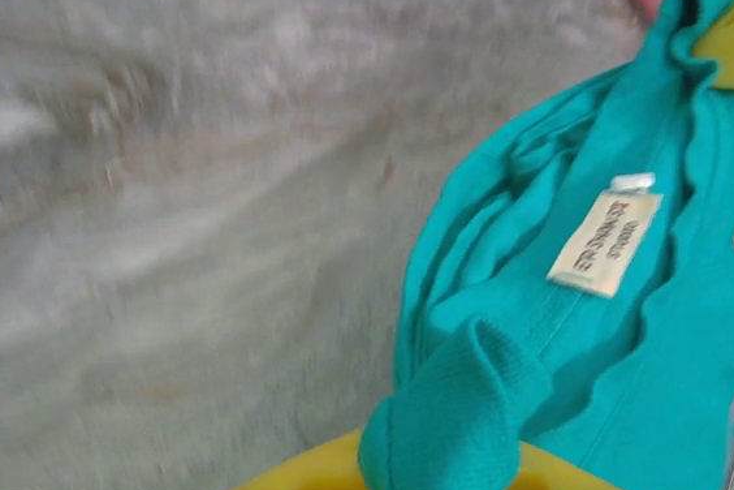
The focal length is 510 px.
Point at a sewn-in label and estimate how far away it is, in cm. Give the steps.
Pixel: (603, 245)
Edges: (585, 219), (636, 245)
Apparent size = √((636 − 585)² + (245 − 219)²) = 57 px
Actual size ≈ 1.5 cm
Distance = focal length × actual size / apparent size = 510 × 1.5 / 57 = 13.4 cm
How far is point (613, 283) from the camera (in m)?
0.129
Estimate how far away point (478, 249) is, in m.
0.138
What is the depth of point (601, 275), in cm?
12.9
